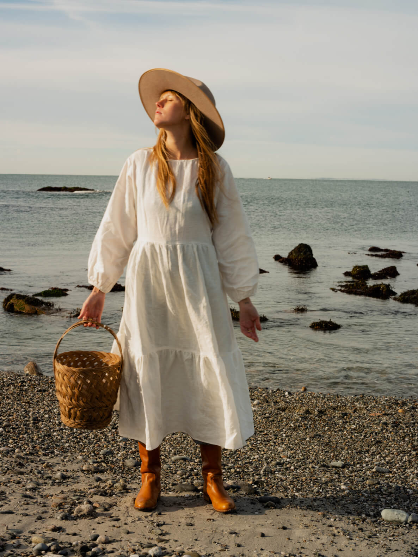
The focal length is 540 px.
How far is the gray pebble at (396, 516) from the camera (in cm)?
337.5
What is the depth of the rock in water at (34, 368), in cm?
698.8
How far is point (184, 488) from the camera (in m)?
3.719
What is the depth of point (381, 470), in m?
4.223
